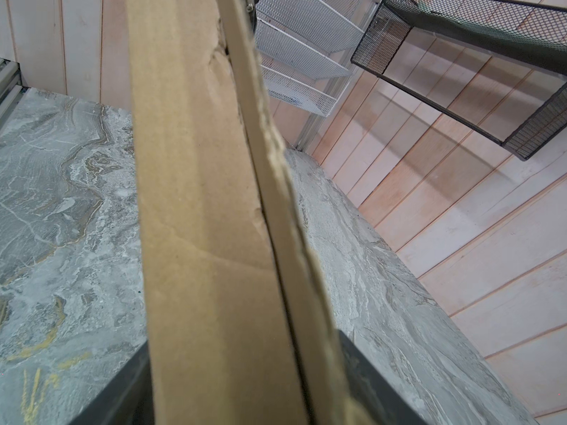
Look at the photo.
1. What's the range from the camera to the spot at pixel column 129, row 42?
7 cm
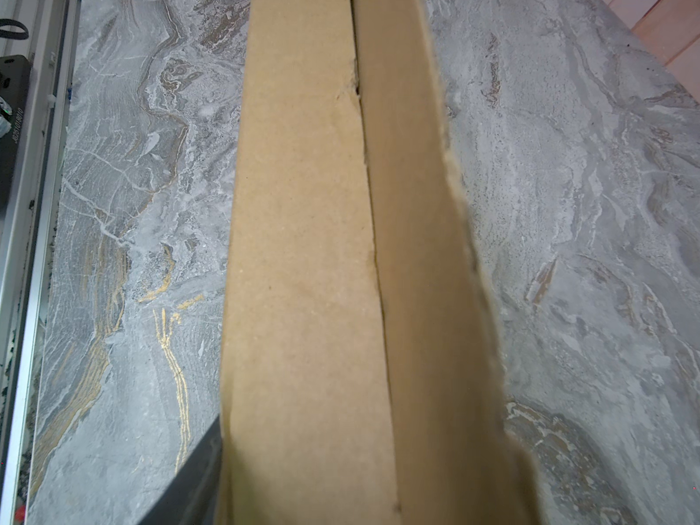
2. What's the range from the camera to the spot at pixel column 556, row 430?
25 cm
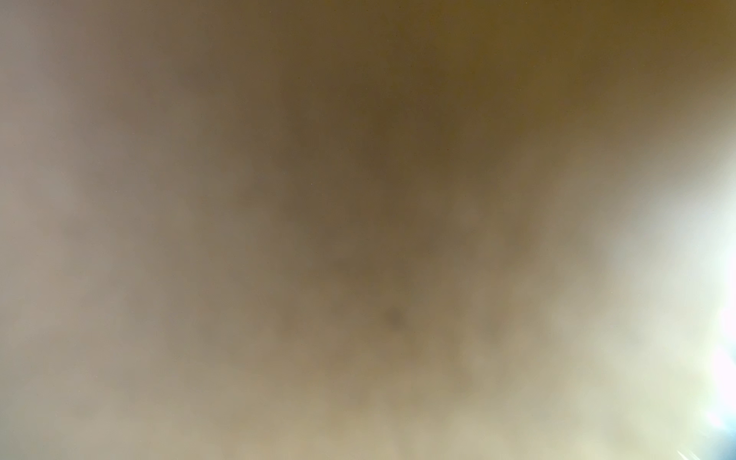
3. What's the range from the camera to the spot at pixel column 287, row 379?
2 cm
